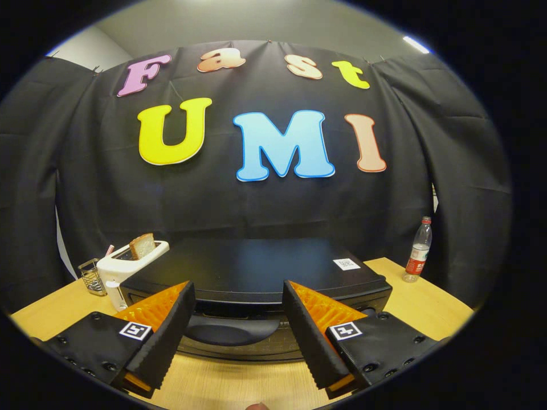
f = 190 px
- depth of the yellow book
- There isn't a yellow book in this view.
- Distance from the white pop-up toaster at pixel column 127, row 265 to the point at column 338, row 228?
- Estimated: 65.9cm.
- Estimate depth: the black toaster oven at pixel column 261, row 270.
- Approximately 21.9cm.
